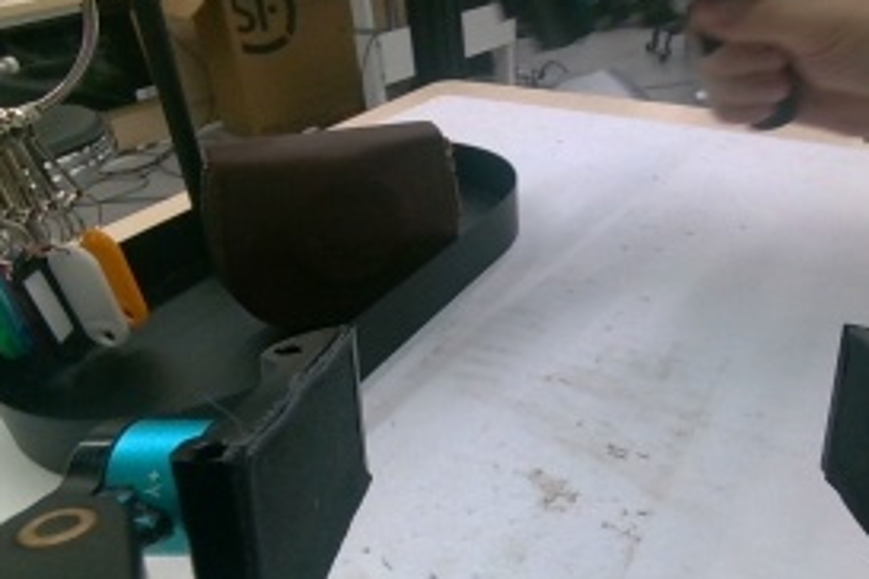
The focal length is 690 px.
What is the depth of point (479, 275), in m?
0.366
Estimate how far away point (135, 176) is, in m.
2.200
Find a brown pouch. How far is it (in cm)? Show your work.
Pixel: (329, 208)
Edges: (206, 242), (456, 214)
Span in the image = sqrt((456 - 206)^2 + (242 - 214)^2) = 252 px
True span: about 11.1 cm
Depth = focal length * true span / span in the image = 690 * 11.1 / 252 = 30.4 cm
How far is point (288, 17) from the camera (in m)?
2.328
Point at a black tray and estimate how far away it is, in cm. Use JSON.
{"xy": [186, 364], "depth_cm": 31.0}
